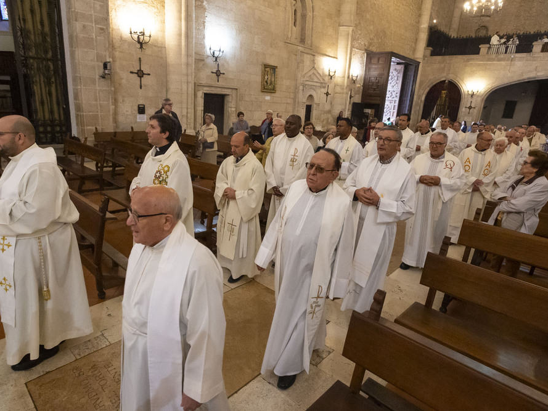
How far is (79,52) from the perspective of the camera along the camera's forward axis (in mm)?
8551

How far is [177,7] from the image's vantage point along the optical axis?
32.4ft

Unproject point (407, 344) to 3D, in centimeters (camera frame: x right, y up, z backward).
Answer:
(69, -72, -177)

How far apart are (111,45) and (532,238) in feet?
33.6

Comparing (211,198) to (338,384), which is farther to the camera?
(211,198)

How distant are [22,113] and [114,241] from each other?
9.04 m

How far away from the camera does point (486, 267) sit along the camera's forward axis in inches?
173

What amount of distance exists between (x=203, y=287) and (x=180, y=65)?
1049cm

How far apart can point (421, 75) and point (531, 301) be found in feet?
79.1

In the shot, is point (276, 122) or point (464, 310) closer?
point (464, 310)

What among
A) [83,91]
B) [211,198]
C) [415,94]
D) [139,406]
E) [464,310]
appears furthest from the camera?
[415,94]

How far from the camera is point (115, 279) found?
3683 millimetres

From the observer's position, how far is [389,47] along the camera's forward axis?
68.7 feet

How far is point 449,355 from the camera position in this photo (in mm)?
1671

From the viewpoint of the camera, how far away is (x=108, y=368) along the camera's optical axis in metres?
2.71

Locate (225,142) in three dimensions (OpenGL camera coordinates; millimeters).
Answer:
(-1338, 1736, -9195)

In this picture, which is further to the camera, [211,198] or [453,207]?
[453,207]

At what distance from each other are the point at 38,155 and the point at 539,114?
28349 millimetres

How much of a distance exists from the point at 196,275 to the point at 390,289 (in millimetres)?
3466

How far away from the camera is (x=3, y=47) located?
13701 mm

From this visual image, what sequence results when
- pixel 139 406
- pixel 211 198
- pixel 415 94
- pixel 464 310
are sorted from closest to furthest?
1. pixel 139 406
2. pixel 464 310
3. pixel 211 198
4. pixel 415 94

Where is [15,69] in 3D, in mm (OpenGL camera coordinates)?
(-10511, 5542, -13405)

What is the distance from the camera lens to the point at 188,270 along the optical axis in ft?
5.28
